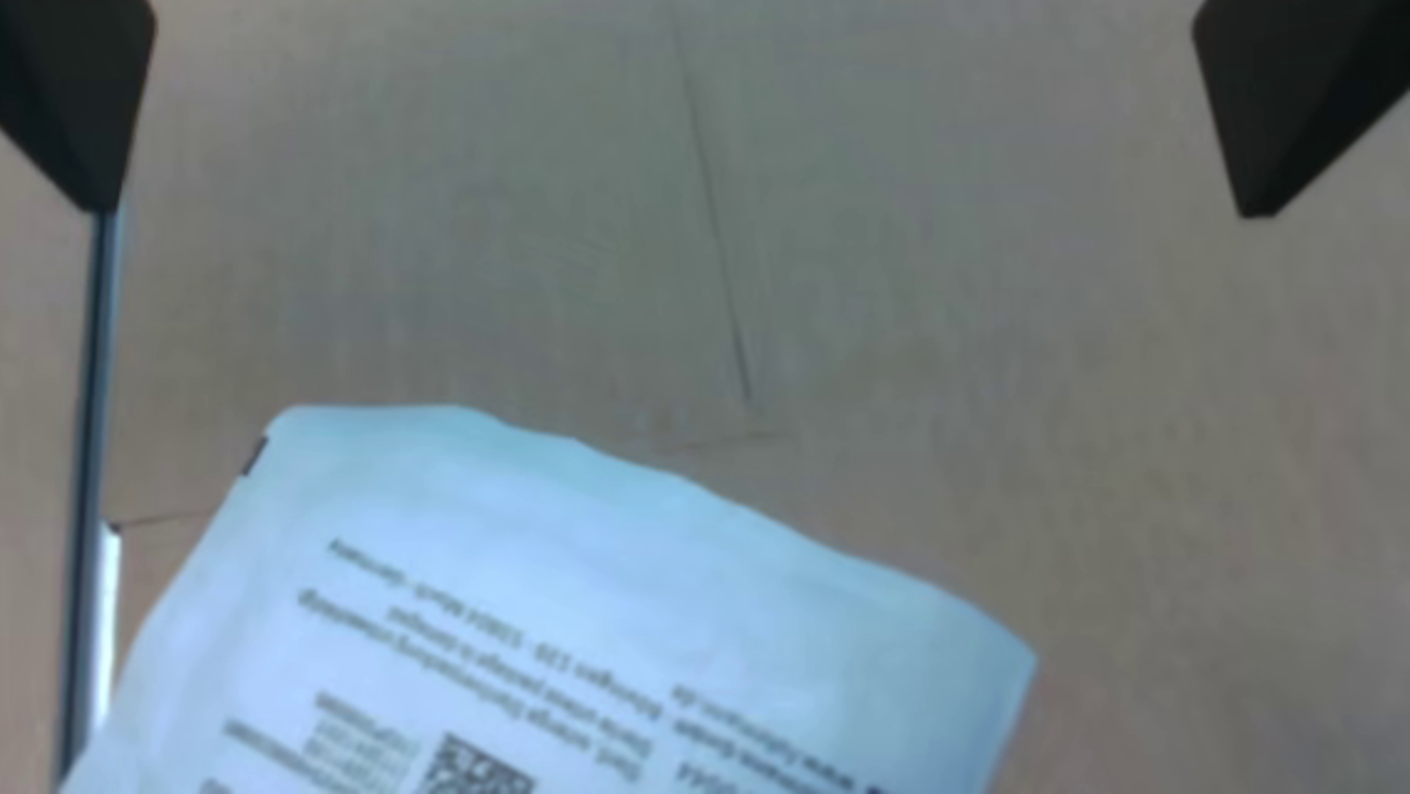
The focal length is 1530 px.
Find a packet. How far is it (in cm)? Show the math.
Position in the image: (567, 621)
Edge pixels: (157, 600), (964, 600)
Span in pixels = 964 − 157 = 807 px
Actual span ≈ 6.9 cm
Distance from the camera = focal length × actual span / span in pixels = 1530 × 6.9 / 807 = 13.1 cm
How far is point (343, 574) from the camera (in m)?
0.132
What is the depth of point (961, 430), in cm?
17.2
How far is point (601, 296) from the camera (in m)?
0.184
